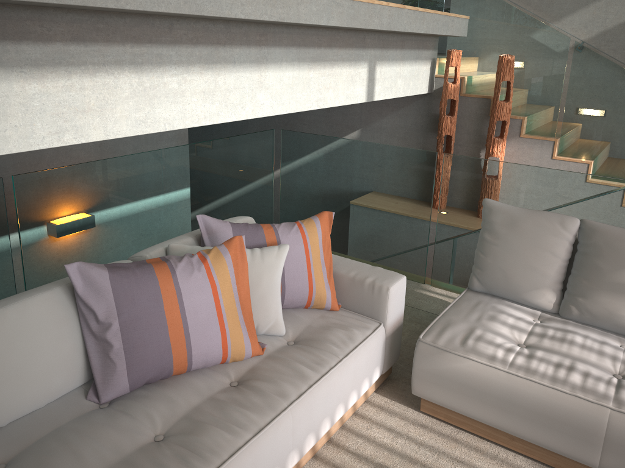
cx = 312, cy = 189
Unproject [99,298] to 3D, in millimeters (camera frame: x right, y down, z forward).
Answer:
(-771, 398, 1955)

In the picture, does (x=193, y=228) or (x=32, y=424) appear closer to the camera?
(x=32, y=424)

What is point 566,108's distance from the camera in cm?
509

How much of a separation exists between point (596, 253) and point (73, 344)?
2.34 meters

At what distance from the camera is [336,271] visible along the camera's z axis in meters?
2.69

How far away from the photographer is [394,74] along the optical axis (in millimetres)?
4860

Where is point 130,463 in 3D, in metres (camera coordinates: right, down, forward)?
(-0.56, 0.85, 1.66)

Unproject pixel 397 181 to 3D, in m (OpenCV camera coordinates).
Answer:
(0.61, -0.05, 3.87)

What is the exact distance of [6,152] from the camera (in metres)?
2.14

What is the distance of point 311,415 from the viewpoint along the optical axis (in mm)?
2073

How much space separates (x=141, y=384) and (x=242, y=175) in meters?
2.31

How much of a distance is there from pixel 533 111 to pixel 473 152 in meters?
0.70

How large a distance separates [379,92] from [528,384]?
3.00 meters

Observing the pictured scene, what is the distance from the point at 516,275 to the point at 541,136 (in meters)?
2.87

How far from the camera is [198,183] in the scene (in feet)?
12.4

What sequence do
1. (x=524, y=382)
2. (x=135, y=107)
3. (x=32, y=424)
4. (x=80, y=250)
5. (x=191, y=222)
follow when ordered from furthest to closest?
(x=191, y=222), (x=80, y=250), (x=135, y=107), (x=524, y=382), (x=32, y=424)

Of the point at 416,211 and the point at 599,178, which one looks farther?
the point at 416,211

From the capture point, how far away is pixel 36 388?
73.9 inches

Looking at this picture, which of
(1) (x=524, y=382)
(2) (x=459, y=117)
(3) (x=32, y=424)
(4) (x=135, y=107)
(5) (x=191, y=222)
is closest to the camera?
(3) (x=32, y=424)

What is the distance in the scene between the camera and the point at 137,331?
1.95m

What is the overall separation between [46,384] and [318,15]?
7.83ft

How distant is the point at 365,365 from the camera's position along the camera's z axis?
7.95ft

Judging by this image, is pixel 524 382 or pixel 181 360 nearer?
pixel 181 360
